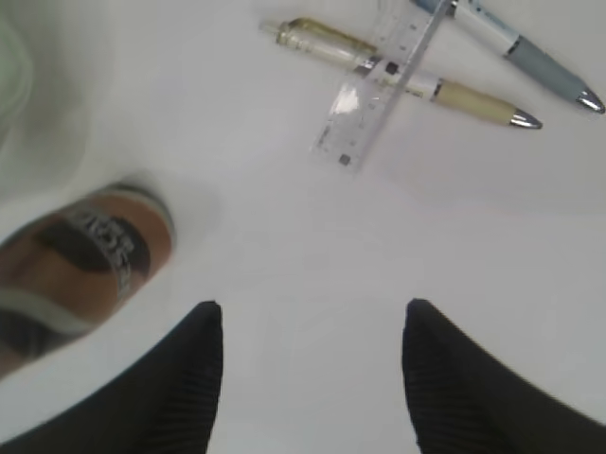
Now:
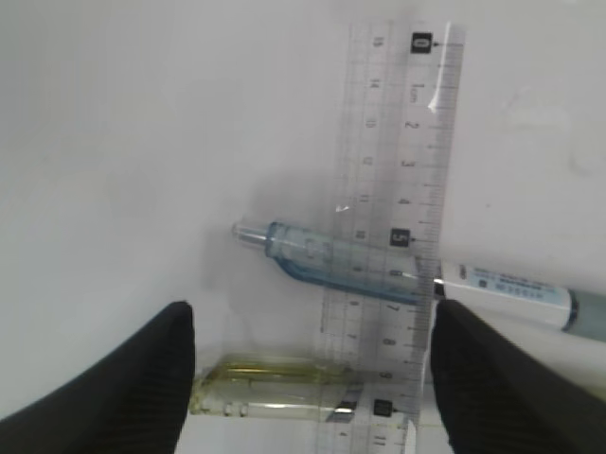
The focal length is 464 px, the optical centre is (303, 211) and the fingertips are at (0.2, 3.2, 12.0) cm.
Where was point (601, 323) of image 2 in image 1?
[525, 57]
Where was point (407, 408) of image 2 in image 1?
[404, 72]
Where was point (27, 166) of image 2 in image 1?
out of view
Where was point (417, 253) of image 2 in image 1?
out of view
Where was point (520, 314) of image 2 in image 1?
[486, 38]
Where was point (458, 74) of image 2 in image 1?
out of view
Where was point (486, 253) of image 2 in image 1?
out of view
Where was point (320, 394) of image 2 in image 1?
[356, 55]
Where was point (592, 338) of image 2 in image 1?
[518, 66]
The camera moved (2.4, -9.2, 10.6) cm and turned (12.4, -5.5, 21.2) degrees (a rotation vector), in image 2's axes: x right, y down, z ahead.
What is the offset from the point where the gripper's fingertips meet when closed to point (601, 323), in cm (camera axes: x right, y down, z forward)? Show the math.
Same point in image 1: (525, 57)
Lens distortion: small
With the camera's turn undone = (525, 57) rotated by (-12.4, 5.5, -21.2) degrees = (512, 81)
Disparity in y = 81 - 323 = -242 px
Pixels from centre = 81 - 211 = -130 px
Depth = (focal length × move down - pixels from centre × move ahead) / disparity = (464 × (-9.2) - (-130) × 10.6) / (-242) = (-4268.8 - (-1378)) / (-242) = -2890.8 / (-242) = 11.9 cm
Right of the camera = (x - centre x) × depth / focal length = (601 - 303) × 11.9 / 464 = 7.6 cm
Down from the camera = (y - centre y) × depth / focal length = (323 - 211) × 11.9 / 464 = 2.9 cm
From the fingertips = (right, down, depth) - fingertips = (7.6, 2.9, 11.9) - (0.2, 3.2, 12.0) = (7.4, -0.3, -0.1) cm
Between the fingers? no
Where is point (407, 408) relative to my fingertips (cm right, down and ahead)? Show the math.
Same point in image 1: (404, 72)
Lens distortion: small
With the camera's turn undone = (404, 72) rotated by (-12.4, 5.5, -21.2) degrees = (407, 139)
Disparity in y = 139 - 408 = -269 px
Pixels from centre = 139 - 211 = -72 px
Depth = (focal length × move down - pixels from centre × move ahead) / disparity = (464 × (-9.2) - (-72) × 10.6) / (-269) = (-4268.8 - (-763.2)) / (-269) = -3505.6 / (-269) = 13.0 cm
Right of the camera = (x - centre x) × depth / focal length = (407 - 303) × 13.0 / 464 = 2.9 cm
Down from the camera = (y - centre y) × depth / focal length = (408 - 211) × 13.0 / 464 = 5.5 cm
From the fingertips = (right, down, depth) - fingertips = (2.9, 5.5, 13.0) - (0.2, 3.2, 12.0) = (2.7, 2.3, 1.0) cm
Between the fingers? no
